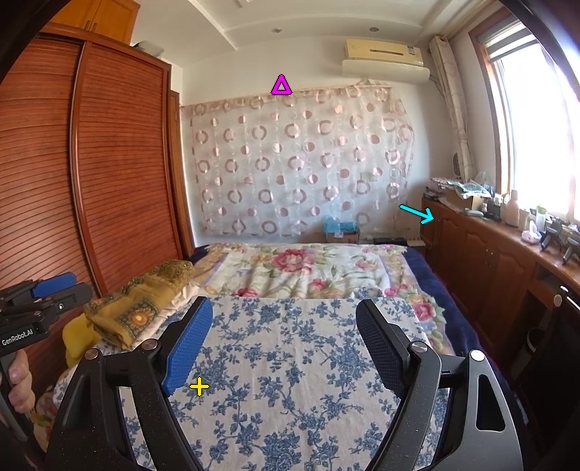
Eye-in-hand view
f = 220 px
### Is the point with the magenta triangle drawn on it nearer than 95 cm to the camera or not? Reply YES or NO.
NO.

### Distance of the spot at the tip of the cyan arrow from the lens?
Looks like 176 cm.

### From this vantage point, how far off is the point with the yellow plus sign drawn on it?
About 28 cm.

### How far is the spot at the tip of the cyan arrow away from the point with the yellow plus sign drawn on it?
Somewhere around 216 cm.

